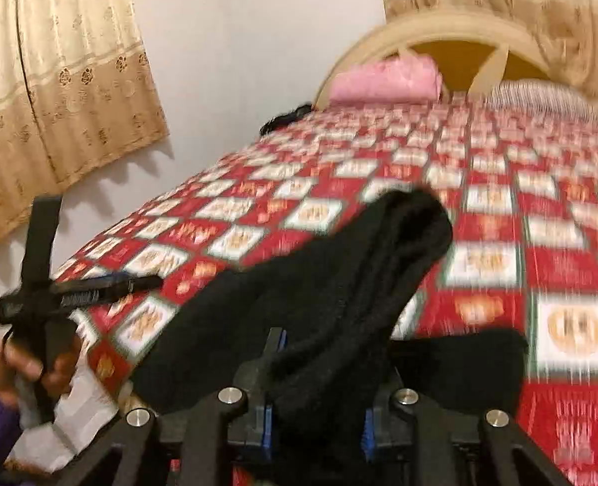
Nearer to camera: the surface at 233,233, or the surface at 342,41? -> the surface at 233,233
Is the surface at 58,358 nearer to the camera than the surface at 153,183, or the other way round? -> the surface at 58,358
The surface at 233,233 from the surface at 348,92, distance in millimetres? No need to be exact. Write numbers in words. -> one thousand two hundred fifty-two millimetres
